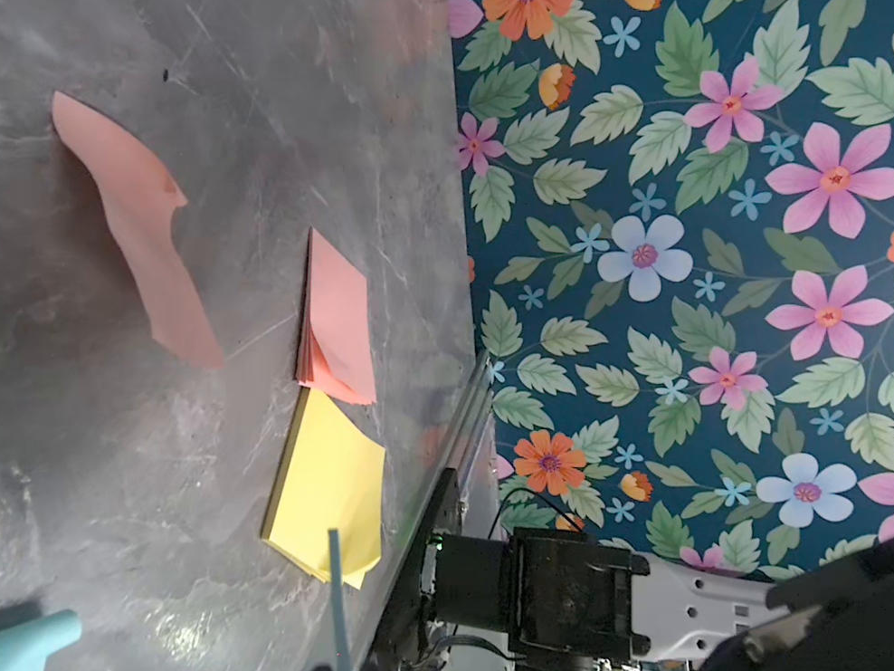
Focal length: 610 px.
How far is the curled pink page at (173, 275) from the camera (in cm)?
20.3
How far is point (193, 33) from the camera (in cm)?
22.5
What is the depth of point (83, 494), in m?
0.180
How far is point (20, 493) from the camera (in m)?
0.160
